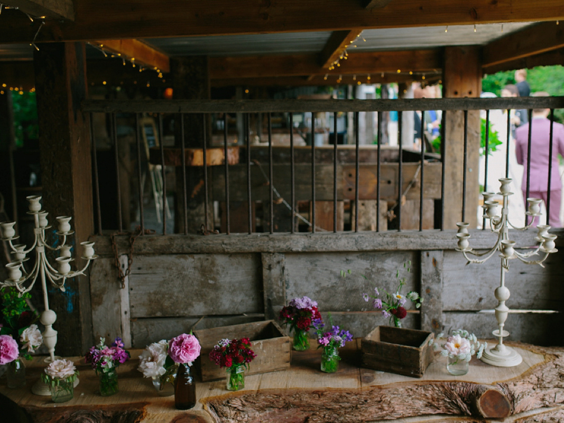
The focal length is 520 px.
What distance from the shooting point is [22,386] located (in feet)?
8.81

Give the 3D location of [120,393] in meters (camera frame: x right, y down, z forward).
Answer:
(-0.80, 0.90, 2.57)

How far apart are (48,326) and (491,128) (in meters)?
6.29

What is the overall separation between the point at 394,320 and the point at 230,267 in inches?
39.8

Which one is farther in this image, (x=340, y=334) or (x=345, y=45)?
(x=345, y=45)

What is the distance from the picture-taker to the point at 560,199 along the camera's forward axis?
17.0 ft

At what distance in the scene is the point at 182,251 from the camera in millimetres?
3065

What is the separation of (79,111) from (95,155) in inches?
10.3

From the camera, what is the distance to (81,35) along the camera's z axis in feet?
8.92

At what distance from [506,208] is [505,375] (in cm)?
86

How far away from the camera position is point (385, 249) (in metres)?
3.04

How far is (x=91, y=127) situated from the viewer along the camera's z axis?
10.1ft

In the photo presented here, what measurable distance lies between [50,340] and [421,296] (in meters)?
2.06

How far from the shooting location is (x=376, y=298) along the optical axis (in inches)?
118

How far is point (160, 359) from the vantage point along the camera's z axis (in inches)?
96.1

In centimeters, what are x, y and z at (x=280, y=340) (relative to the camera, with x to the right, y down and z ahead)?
(-1, 68, 272)

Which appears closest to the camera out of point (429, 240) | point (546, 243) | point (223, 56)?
point (546, 243)

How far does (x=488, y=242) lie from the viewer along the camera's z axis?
3.02 metres

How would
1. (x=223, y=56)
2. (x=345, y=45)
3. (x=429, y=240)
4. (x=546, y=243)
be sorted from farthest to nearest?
(x=223, y=56) → (x=345, y=45) → (x=429, y=240) → (x=546, y=243)

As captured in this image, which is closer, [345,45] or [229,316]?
[229,316]

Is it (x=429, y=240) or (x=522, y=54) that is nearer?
(x=429, y=240)

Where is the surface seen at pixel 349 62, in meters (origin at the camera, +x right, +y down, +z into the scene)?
(0.70, -1.54, 5.31)

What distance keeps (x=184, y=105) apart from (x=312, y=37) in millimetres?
1469
